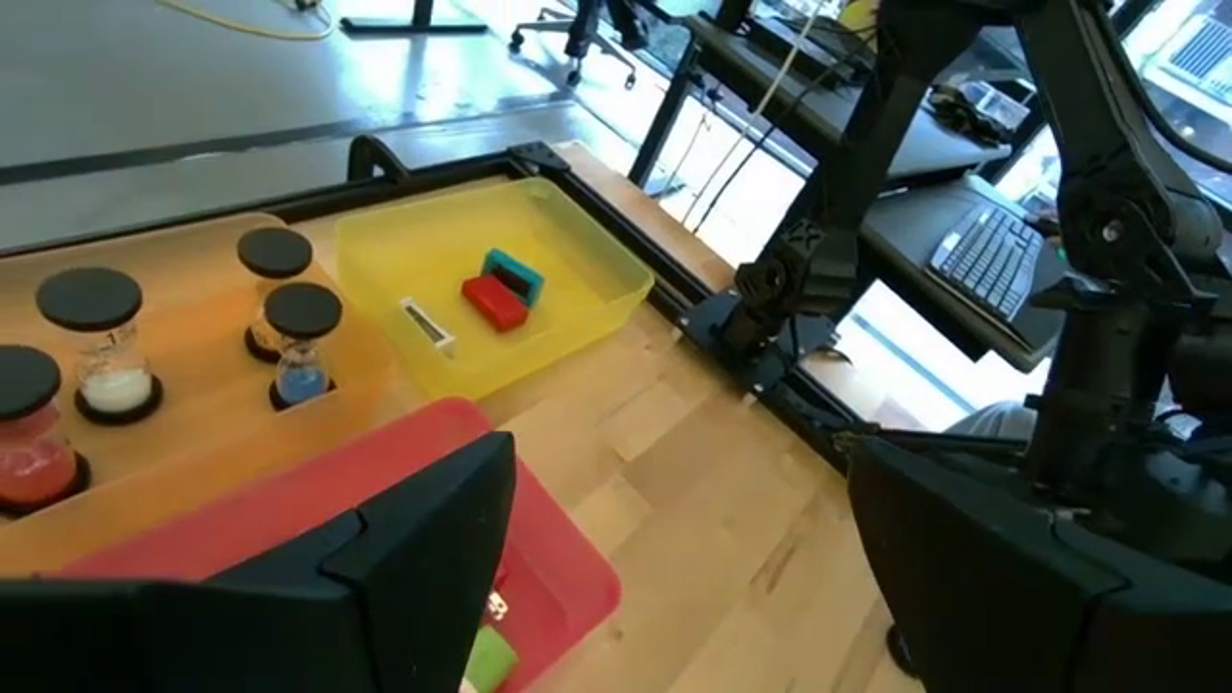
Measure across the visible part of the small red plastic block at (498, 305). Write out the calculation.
Real span ≈ 6.4 cm
Edge pixels: (472, 279), (517, 324)
Apparent span = √((517 - 472)² + (324 - 279)²) = 64 px
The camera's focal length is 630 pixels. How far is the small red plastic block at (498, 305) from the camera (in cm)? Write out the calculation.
Depth = focal length · real span / apparent span = 630 · 6.4 / 64 = 63.0 cm
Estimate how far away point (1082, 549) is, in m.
0.065
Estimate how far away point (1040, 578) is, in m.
0.063
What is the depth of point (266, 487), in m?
0.363
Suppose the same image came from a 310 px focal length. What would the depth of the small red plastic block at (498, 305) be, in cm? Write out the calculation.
Depth = focal length · real span / apparent span = 310 · 6.4 / 64 = 31.0 cm
